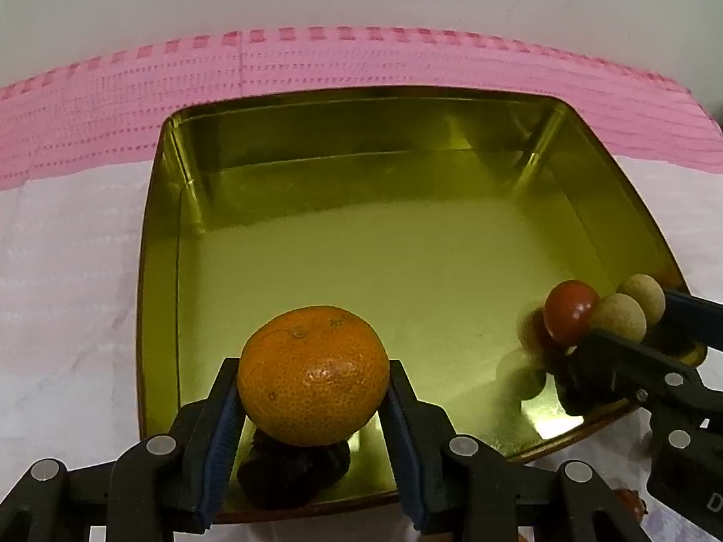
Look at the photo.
the orange @ [313, 369] aperture needed (cm) = 4
the orange @ [313, 369] camera depth (cm) = 9
